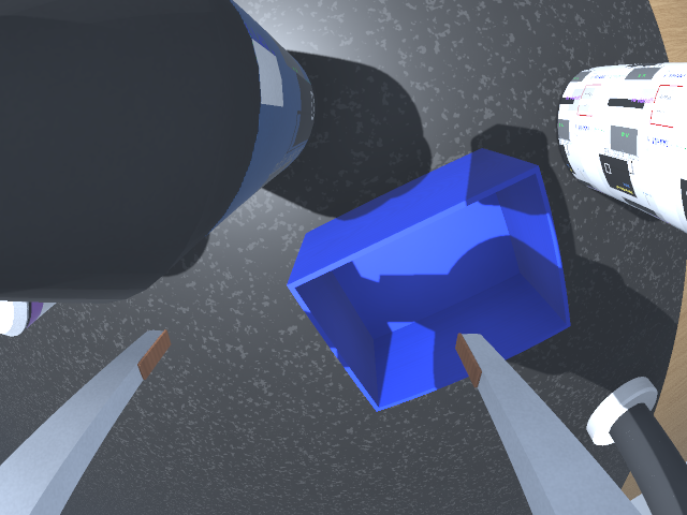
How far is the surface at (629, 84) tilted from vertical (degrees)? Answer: Approx. 0 deg
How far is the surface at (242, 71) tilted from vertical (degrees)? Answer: Approx. 0 deg
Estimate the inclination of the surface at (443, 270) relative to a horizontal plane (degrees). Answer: Approx. 0 deg
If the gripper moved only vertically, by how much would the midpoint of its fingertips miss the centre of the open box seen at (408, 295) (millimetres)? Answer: Approx. 55 millimeters
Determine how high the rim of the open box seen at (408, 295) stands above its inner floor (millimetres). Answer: Approx. 56 millimeters
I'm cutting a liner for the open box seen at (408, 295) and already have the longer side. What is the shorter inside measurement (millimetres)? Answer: Approx. 77 millimeters
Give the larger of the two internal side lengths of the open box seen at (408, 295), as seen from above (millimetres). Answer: Approx. 100 millimeters
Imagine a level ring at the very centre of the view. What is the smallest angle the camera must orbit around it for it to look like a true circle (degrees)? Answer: Approx. 24 deg
